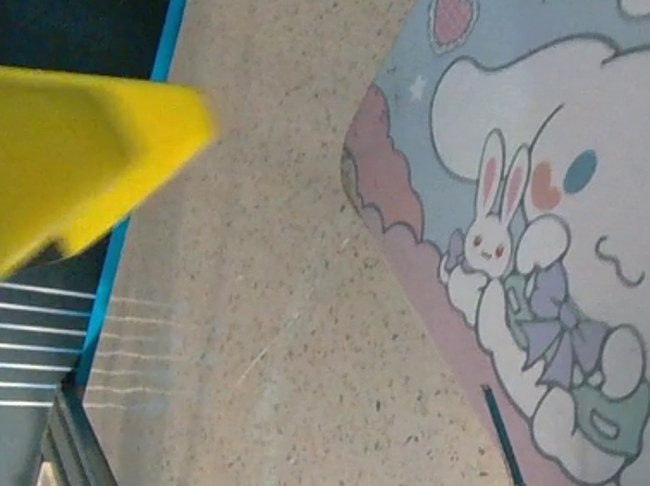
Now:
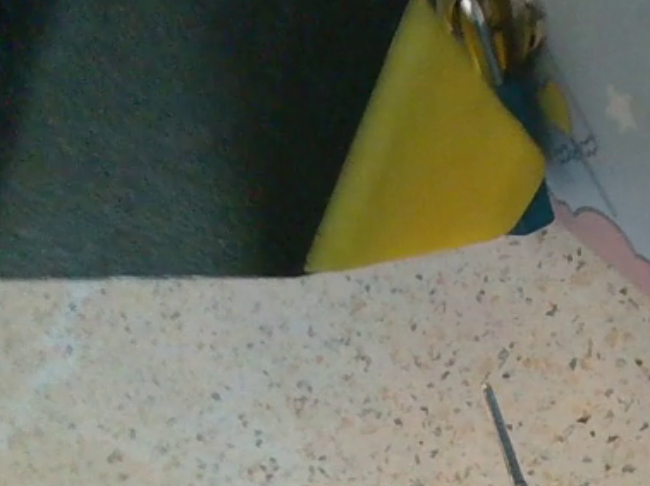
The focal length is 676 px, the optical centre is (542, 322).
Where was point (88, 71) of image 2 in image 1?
out of view
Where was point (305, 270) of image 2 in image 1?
moved
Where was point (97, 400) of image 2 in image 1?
out of view
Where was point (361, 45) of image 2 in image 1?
out of view
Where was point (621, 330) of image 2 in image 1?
out of view
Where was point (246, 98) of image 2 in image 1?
out of view
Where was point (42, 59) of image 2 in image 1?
out of view
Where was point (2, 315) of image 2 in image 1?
out of view
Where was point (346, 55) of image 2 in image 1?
out of view
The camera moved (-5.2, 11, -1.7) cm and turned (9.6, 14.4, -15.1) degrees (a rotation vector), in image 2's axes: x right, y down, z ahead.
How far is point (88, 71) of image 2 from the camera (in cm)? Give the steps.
In image 1: out of view, so can't triangulate
Estimated depth ≈ 6.4 cm
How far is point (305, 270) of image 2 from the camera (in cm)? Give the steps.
In image 1: it moved, so can't triangulate
Estimated depth ≈ 8.4 cm
